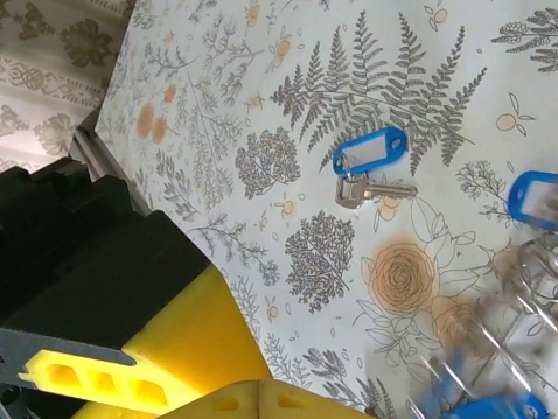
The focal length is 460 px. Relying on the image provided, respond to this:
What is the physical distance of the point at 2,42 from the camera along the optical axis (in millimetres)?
576

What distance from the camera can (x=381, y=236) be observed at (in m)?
0.257

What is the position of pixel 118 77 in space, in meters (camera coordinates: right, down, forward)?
(-0.207, -0.169, 0.581)

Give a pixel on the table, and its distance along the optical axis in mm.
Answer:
[436,20], 252 mm

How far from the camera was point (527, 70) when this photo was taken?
21.4 centimetres

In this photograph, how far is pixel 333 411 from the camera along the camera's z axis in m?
0.074

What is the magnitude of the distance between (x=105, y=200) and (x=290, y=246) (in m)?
0.177

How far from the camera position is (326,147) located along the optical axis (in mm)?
297

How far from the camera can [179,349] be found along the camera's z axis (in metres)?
0.106

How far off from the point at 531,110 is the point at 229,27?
273mm

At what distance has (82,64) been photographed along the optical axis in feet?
2.117

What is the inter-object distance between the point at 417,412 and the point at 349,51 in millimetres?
213

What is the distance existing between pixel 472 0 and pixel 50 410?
26.1 centimetres

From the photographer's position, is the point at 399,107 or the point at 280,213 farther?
the point at 280,213

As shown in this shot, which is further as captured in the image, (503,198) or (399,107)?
(399,107)

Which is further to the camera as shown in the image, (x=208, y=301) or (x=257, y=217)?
(x=257, y=217)

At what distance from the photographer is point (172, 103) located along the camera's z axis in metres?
0.461

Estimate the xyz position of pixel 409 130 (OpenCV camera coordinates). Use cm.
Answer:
(7.0, -4.3, 25.4)
